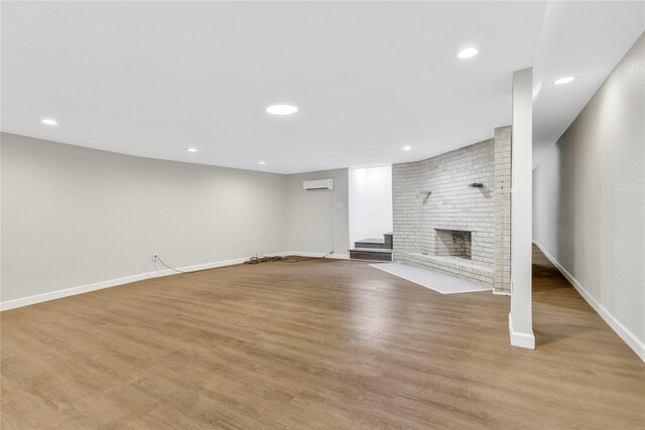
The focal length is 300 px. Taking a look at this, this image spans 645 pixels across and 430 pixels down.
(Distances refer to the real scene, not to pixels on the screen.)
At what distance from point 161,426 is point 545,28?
11.4 ft

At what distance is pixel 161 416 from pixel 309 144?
4045mm

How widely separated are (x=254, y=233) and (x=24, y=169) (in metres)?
4.61

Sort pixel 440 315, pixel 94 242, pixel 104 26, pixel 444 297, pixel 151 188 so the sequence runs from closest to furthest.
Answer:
pixel 104 26 < pixel 440 315 < pixel 444 297 < pixel 94 242 < pixel 151 188

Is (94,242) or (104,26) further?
(94,242)

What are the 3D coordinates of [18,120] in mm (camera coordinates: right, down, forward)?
(-3558, -1109, 3479)

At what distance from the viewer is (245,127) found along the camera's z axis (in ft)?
12.8

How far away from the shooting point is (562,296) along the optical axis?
4078mm

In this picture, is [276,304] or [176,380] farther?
[276,304]

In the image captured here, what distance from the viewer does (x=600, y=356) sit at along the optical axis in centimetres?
239

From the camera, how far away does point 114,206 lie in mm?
5246

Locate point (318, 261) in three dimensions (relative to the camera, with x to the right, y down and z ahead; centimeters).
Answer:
(-9, 120, 770)

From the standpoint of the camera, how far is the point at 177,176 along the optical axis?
6.32 metres

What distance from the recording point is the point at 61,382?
2203 mm

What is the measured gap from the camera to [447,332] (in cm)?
294

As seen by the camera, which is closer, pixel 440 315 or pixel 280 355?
pixel 280 355

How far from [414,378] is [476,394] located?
1.30 feet

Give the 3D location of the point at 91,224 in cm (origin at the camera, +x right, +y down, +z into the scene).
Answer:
(-384, 15, 493)

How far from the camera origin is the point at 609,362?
231 centimetres

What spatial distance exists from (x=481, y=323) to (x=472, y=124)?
251cm

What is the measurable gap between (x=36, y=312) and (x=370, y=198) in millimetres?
7299

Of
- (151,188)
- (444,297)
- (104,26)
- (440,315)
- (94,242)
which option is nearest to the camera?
(104,26)

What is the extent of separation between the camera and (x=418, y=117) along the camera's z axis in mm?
3602
